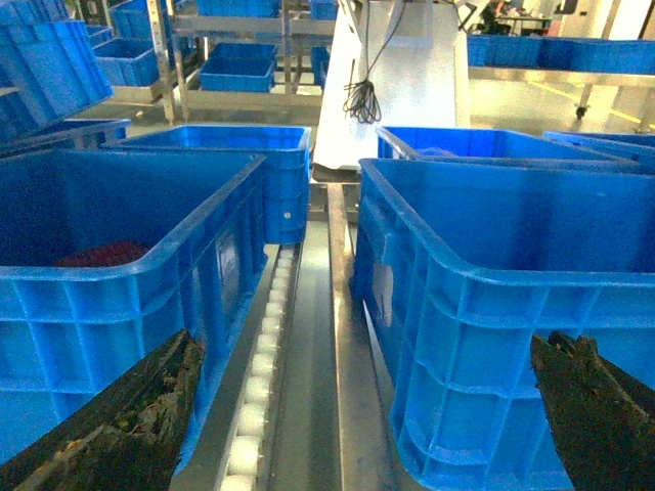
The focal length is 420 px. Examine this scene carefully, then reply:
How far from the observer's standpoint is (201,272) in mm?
327

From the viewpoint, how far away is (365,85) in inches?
49.80

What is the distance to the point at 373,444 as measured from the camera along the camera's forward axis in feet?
1.01

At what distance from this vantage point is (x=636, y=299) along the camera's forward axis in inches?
8.49

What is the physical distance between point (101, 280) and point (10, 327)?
6.2 cm

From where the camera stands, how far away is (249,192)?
1.700ft

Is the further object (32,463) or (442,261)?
(442,261)

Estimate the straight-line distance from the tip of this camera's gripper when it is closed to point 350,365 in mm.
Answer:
305

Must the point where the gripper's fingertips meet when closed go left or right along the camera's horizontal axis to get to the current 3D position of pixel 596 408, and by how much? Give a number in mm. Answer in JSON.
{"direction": "right", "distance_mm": 42}

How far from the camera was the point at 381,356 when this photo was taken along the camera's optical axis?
1.433ft

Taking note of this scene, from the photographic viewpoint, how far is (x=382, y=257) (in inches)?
12.75

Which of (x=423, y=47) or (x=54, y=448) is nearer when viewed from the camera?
(x=54, y=448)

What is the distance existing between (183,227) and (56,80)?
0.76 metres

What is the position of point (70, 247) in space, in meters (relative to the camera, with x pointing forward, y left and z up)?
(0.641, 0.417, 0.012)

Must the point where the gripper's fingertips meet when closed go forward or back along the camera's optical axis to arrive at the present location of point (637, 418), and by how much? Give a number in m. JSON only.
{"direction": "back", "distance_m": 0.029}

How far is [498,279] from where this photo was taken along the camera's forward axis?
0.20m

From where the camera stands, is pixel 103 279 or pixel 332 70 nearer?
pixel 103 279

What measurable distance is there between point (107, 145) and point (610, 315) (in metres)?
0.71

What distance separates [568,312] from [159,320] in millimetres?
232

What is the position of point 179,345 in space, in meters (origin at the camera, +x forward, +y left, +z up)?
(0.090, 0.035, -0.020)

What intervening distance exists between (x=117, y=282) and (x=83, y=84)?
0.88 meters

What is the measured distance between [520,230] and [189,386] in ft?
1.82

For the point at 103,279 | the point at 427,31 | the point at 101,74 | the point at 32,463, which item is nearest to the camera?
the point at 32,463

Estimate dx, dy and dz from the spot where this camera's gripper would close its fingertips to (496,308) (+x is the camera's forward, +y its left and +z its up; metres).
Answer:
(0.116, -0.075, -0.006)

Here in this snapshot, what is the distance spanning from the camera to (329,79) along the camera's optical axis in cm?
139.1

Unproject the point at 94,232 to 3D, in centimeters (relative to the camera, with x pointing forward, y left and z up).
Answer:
(65.3, 38.5, 3.5)

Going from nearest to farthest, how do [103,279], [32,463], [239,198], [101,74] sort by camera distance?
1. [32,463]
2. [103,279]
3. [239,198]
4. [101,74]
